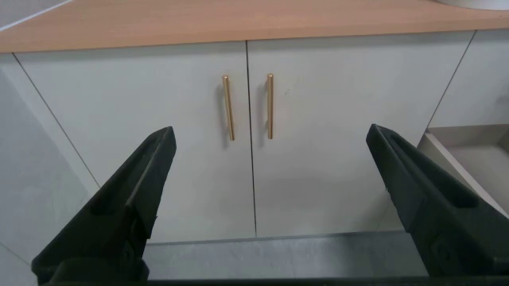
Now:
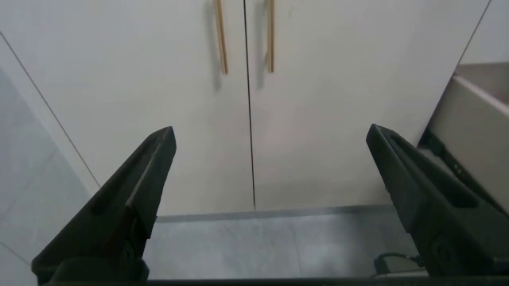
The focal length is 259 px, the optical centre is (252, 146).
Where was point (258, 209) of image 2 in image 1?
[259, 235]
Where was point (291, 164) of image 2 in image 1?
[288, 200]
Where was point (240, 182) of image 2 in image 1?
[243, 214]
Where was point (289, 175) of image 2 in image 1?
[286, 209]
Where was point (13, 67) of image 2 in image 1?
[57, 134]
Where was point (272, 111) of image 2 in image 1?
[271, 162]
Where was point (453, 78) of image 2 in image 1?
[425, 135]
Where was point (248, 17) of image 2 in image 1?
[251, 98]
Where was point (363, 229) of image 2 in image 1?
[353, 250]
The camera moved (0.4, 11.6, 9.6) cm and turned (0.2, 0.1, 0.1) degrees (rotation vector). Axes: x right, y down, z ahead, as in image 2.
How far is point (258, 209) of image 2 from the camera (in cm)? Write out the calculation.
Same point in image 1: (259, 235)
Lens distortion: small
Without the rotation = (259, 235) rotated by (-0.2, -0.1, -0.1) degrees = (259, 236)
Parallax in y = 236 - 209 = 27 px
Pixels from centre = 236 - 146 = 90 px
Depth = (focal length * move down - pixels from centre * move ahead) / parallax = (259 * 11.6 - 90 * 9.6) / 27 = (3004.4 - 864) / 27 = 2140.4 / 27 = 79.3 cm
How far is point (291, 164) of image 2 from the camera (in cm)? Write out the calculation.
Same point in image 1: (288, 200)
Lens distortion: small
Without the rotation = (288, 200) rotated by (-0.2, -0.1, -0.1) degrees = (288, 201)
Parallax in y = 201 - 164 = 37 px
Pixels from centre = 201 - 146 = 55 px
Depth = (focal length * move down - pixels from centre * move ahead) / parallax = (259 * 11.6 - 55 * 9.6) / 37 = (3004.4 - 528) / 37 = 2476.4 / 37 = 66.9 cm
